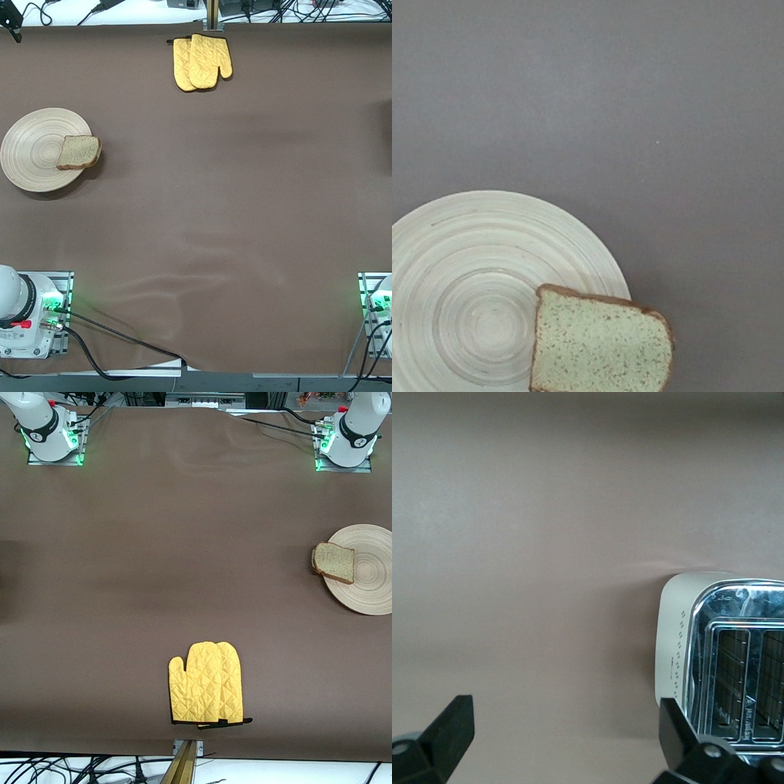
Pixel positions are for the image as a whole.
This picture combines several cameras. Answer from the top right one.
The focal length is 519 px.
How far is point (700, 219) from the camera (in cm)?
54.6
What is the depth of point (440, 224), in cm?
52.6
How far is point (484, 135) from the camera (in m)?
0.537
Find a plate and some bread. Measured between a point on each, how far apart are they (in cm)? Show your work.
Plate: pixel (472, 387), depth ≈ 56.7 cm
Bread: pixel (602, 348), depth ≈ 51.7 cm
Gap in the image plane ≈ 14.5 cm
Depth gap = 56.7 − 51.7 = 5.0 cm
Total distance = √(gap in the image plane² + depth gap²) = √(14.5² + 5.0²) = 15.3 cm
